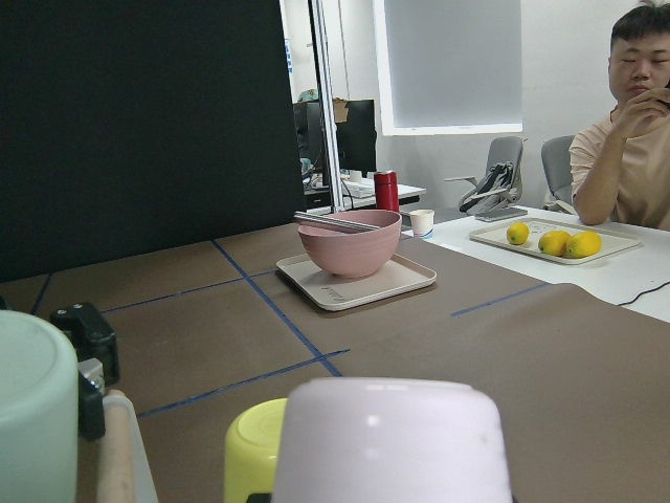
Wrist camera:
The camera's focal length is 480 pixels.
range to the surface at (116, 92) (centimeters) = 121.4
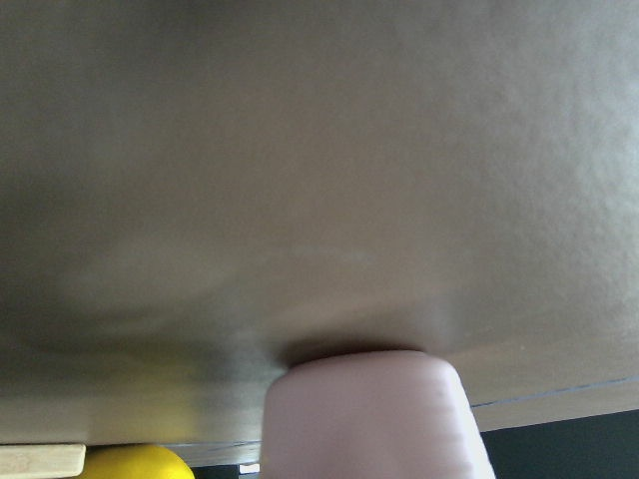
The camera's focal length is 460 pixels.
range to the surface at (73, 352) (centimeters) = 10.1
